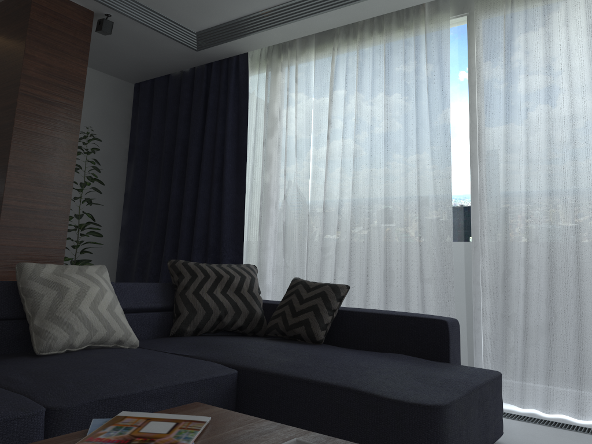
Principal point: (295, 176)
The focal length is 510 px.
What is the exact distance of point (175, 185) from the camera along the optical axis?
4683 mm

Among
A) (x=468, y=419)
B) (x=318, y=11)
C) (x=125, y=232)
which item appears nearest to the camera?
(x=468, y=419)

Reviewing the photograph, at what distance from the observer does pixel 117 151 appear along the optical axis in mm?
5128

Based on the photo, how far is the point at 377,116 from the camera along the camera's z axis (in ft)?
12.2

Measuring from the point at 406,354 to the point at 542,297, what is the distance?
0.88 meters

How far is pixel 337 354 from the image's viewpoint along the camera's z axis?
238cm

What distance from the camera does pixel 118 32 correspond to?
4.16 meters

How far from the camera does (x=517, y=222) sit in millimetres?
2997

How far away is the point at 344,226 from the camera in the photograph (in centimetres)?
373

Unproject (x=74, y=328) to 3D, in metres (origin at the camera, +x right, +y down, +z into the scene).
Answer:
(-0.95, 0.65, 2.19)

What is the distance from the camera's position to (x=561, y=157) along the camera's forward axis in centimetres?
292

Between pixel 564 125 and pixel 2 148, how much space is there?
11.4 ft

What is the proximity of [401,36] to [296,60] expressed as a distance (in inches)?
35.2

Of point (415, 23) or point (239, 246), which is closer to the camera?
point (415, 23)

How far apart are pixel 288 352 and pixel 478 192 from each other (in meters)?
1.56

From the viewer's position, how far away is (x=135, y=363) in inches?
80.4

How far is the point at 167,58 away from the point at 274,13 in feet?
4.47

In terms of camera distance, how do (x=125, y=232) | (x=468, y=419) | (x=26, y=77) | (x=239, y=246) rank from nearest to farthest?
(x=468, y=419), (x=26, y=77), (x=239, y=246), (x=125, y=232)

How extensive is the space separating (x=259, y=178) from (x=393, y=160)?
48.8 inches

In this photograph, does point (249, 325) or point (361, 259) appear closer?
point (249, 325)

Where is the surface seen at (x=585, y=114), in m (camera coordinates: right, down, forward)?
(1.65, -0.35, 2.91)

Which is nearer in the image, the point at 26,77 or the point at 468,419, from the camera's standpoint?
the point at 468,419

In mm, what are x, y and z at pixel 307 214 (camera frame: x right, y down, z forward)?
(86, 289, 3906)
